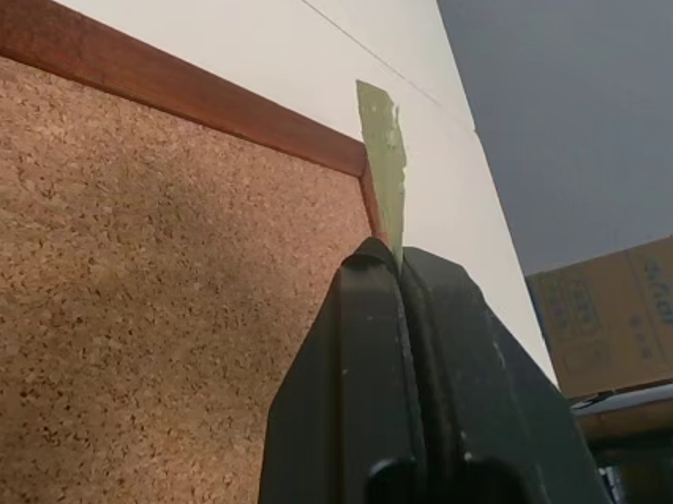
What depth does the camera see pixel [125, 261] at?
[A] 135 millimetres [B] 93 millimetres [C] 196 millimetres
[A] 135 millimetres
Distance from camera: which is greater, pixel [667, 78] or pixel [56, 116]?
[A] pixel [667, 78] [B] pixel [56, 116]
[A] pixel [667, 78]
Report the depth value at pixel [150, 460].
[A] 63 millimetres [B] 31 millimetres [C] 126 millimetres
[C] 126 millimetres
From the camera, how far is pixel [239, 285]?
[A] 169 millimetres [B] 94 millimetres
[A] 169 millimetres
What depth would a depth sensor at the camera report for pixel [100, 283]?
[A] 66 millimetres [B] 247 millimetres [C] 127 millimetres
[C] 127 millimetres
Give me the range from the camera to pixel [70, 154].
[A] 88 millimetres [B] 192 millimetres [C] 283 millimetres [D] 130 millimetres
[D] 130 millimetres
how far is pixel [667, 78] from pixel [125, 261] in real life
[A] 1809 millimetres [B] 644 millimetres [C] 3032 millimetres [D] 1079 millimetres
[B] 644 millimetres
